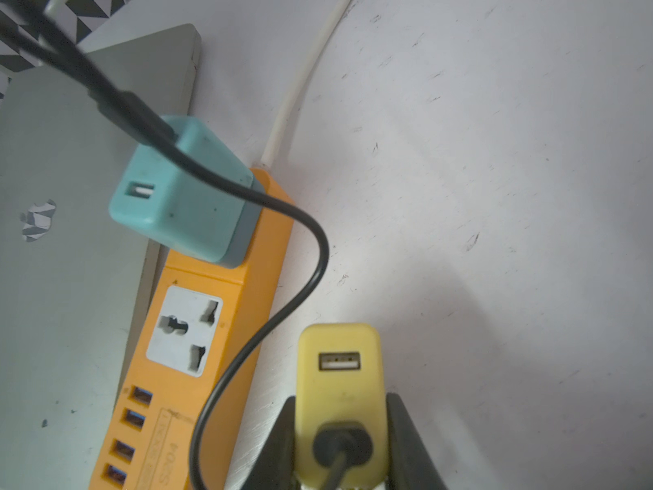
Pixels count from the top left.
quick check: the surface at (634, 300) or the yellow laptop charger at (340, 381) closer to cam?
Answer:
the yellow laptop charger at (340, 381)
More than 10 inches between the camera and the surface at (418, 110)?
Answer:
no
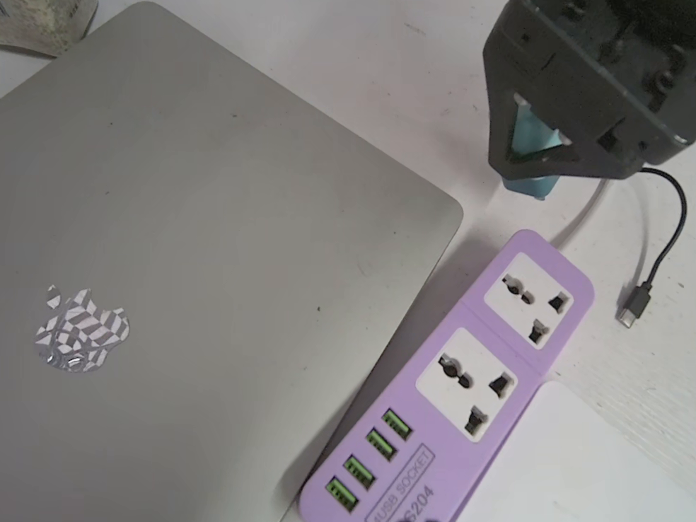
quick check: the surface at (494, 108) or the surface at (110, 514) closer to cam?
Answer:
the surface at (110, 514)
More than 20 inches between the camera and the strip at (455, 399)?
Answer:
no
